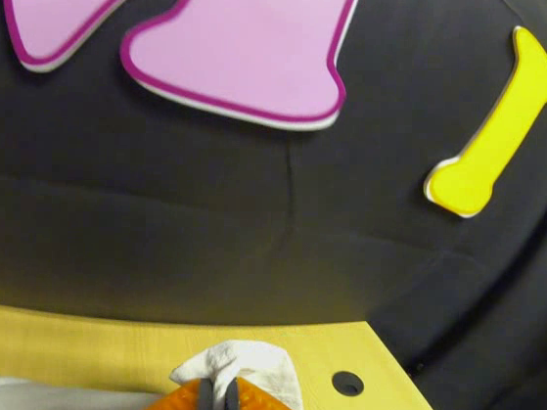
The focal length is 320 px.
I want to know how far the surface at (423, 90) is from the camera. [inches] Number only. 9
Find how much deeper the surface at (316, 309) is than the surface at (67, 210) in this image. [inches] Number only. 9
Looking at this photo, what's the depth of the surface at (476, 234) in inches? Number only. 16
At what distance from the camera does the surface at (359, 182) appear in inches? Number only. 10
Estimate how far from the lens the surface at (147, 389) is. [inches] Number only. 10
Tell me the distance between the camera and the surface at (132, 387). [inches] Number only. 10
